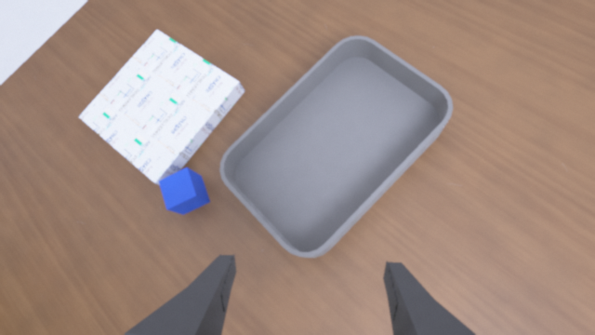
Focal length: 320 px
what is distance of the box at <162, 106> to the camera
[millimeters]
The estimated depth of the box at <162, 106> from the camera is 360mm.
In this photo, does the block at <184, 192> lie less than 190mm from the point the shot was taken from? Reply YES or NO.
NO
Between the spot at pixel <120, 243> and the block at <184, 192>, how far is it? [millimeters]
A straight line from the block at <184, 192> to the spot at pixel <120, 243> would be 102mm long.
